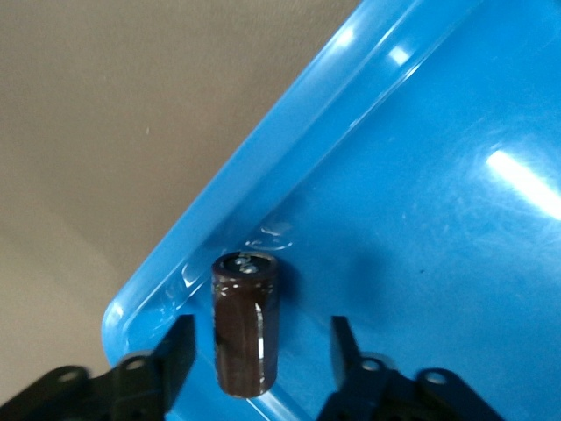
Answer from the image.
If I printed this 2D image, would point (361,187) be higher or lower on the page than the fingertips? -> higher
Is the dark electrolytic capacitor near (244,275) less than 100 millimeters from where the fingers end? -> yep
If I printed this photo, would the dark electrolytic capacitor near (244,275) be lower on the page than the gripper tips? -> nope
